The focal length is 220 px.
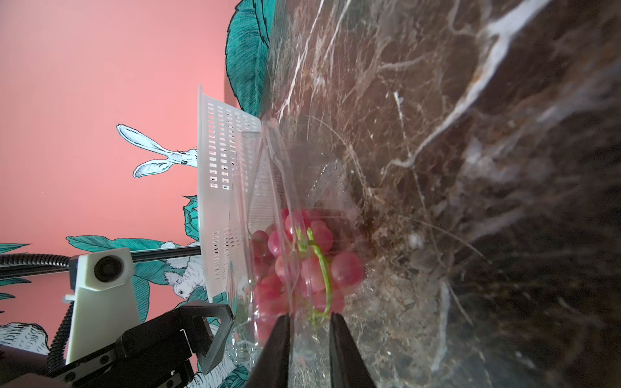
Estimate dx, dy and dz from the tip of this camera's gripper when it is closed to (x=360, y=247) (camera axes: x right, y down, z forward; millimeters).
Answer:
(35, -20, 52)

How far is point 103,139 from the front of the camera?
469mm

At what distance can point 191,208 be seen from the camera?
28.97 inches

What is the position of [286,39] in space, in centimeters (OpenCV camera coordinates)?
(-2.6, -18.8, 27.3)

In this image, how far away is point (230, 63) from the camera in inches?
15.83

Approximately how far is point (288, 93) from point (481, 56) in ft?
0.75

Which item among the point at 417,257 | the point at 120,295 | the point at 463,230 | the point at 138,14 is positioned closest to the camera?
the point at 463,230

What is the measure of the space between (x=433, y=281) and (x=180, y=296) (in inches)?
39.49

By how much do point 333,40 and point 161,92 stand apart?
15.59 inches

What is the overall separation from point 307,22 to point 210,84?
0.29 metres

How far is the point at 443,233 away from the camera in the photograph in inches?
3.67

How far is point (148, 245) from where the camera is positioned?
86.5cm

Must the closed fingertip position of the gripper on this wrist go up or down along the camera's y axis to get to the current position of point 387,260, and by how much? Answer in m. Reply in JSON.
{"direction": "up", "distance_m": 0.018}

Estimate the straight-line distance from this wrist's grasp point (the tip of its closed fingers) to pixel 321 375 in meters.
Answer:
0.16

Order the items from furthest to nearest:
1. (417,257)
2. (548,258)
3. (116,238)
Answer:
1. (116,238)
2. (417,257)
3. (548,258)

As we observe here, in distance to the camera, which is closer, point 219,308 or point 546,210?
point 546,210

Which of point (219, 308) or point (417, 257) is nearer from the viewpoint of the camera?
point (417, 257)

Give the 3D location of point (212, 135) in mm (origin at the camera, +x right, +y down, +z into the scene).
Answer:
(-133, -84, 307)

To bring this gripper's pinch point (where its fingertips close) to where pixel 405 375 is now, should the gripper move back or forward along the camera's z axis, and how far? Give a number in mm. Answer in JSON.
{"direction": "forward", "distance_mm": 20}

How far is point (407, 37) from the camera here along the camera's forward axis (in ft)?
0.35

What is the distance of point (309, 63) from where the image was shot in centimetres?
21.3

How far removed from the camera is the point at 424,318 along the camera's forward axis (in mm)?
103

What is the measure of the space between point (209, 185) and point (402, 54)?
0.23 metres

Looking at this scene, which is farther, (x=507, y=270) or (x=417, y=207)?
(x=417, y=207)

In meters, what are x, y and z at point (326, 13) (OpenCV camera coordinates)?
(0.016, -0.143, 0.180)

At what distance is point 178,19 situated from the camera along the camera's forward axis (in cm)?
33.6

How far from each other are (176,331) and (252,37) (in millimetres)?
414
